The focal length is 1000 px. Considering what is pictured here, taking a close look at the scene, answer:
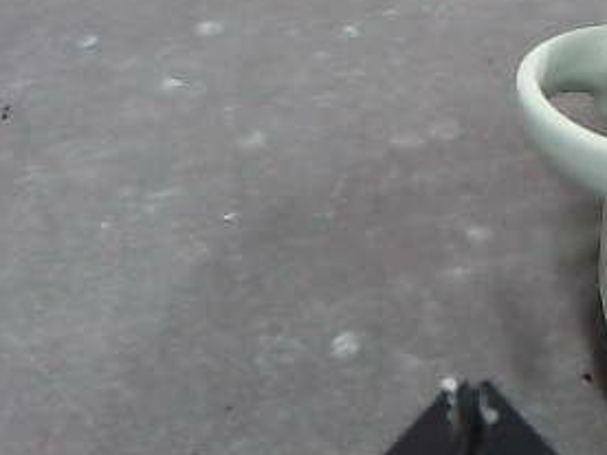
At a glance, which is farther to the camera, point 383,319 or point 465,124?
point 465,124

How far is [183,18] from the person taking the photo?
592 mm

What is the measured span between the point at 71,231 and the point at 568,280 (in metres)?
0.20

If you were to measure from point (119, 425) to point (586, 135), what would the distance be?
0.620 feet

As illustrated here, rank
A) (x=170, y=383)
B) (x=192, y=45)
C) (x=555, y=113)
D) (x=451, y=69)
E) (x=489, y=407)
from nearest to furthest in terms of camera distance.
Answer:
(x=489, y=407) → (x=555, y=113) → (x=170, y=383) → (x=451, y=69) → (x=192, y=45)

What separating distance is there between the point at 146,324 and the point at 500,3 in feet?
1.00

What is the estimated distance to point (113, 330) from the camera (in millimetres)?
356

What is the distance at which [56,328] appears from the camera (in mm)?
362

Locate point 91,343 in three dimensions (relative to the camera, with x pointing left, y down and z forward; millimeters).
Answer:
(70, 39, 352)

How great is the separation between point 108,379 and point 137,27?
30.4cm

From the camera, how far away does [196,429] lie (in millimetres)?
310

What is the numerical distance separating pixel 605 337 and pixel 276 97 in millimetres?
231

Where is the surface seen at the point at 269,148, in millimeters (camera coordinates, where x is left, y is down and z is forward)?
(15, -35, 449)

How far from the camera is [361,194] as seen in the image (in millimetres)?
407

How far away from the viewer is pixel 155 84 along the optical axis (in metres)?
0.52

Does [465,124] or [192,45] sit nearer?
[465,124]

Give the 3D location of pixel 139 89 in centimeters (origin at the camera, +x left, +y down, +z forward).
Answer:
(8.0, -7.0, 52.0)

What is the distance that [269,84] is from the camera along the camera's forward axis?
504 millimetres

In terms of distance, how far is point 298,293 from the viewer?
1.178 ft

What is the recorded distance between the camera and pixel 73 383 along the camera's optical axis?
337 mm

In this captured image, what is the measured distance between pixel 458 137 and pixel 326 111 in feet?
0.23

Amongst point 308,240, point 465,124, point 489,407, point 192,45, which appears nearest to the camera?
point 489,407

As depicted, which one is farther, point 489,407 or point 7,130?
point 7,130
